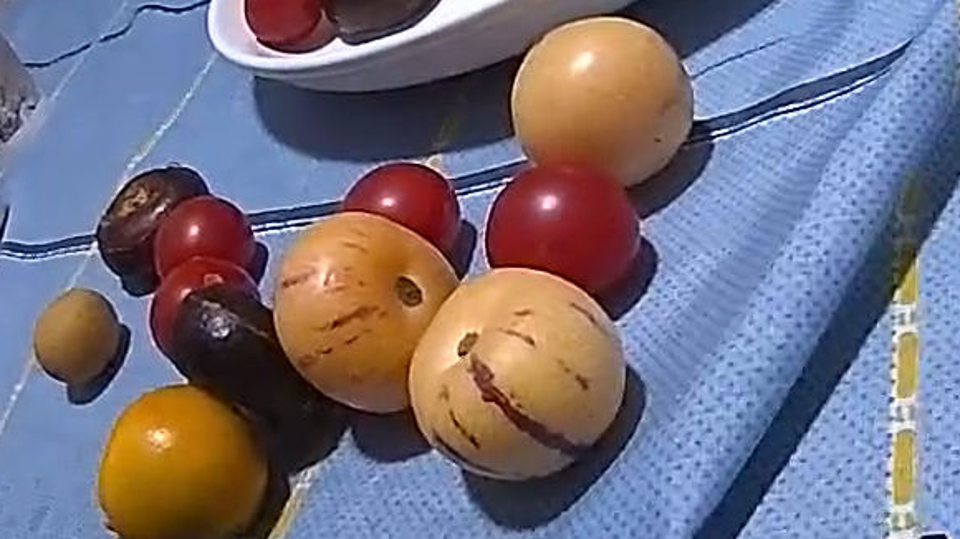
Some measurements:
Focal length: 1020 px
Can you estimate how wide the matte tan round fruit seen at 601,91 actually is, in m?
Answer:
Something like 0.040 metres.
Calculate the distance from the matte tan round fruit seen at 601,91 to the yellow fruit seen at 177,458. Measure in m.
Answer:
I'd say 0.120 metres.
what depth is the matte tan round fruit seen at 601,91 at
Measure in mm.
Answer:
215 millimetres from the camera.
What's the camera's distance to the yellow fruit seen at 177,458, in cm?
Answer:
Around 20.1 centimetres.
